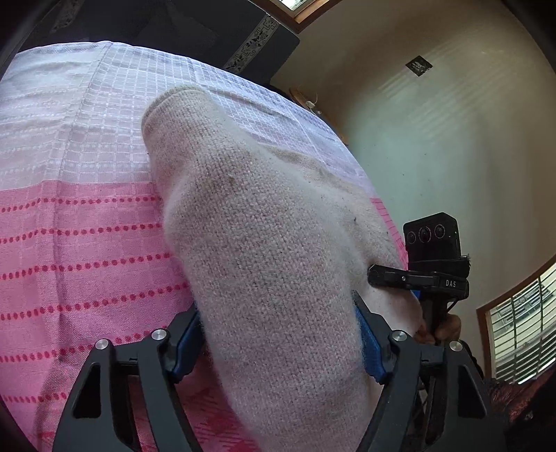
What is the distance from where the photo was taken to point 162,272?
10.9 centimetres

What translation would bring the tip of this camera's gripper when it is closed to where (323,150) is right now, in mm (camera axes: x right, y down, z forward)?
(102, -226, 322)

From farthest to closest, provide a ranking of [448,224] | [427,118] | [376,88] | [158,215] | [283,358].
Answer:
[376,88], [427,118], [448,224], [158,215], [283,358]

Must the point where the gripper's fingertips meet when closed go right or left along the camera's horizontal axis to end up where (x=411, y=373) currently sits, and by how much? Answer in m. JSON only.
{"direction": "right", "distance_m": 0.044}

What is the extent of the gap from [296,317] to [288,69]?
1704 millimetres

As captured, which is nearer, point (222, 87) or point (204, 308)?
point (204, 308)

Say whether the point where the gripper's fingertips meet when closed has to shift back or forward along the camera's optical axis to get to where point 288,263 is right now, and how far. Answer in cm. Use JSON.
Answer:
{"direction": "back", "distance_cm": 5.3}

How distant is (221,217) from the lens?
0.257ft

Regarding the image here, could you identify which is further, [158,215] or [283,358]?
[158,215]

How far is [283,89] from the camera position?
1265 millimetres

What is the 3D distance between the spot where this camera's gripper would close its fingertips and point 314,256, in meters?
0.056

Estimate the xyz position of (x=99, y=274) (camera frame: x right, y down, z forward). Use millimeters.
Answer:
(-93, 21, 81)

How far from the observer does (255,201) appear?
0.264 ft

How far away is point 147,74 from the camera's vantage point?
0.562ft

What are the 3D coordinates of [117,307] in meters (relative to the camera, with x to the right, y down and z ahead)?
(-0.082, 0.037, 0.081)

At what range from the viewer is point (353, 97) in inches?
59.41

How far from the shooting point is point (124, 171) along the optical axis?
116 mm

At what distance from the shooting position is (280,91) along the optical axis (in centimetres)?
107.7

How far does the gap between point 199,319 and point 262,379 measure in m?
0.037

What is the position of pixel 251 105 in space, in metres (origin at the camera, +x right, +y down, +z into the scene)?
(-0.047, -0.222, 0.316)

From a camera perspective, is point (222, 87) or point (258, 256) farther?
point (222, 87)

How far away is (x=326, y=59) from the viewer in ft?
4.150

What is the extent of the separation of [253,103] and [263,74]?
1040 mm

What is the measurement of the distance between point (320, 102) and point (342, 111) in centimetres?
23.2

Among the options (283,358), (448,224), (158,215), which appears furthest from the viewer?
(448,224)

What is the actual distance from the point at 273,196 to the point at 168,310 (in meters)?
0.083
